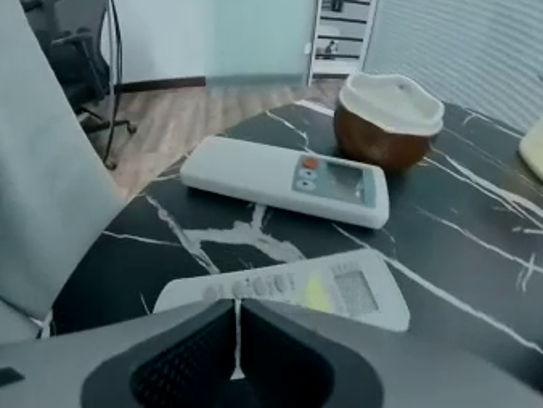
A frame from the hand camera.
depth reading for the brown bowl (m) = 0.190
the white remote control seen at (293, 180) camera distance (m) = 0.180
the white remote control seen at (293, 180) longest visible dimension (m) = 0.162
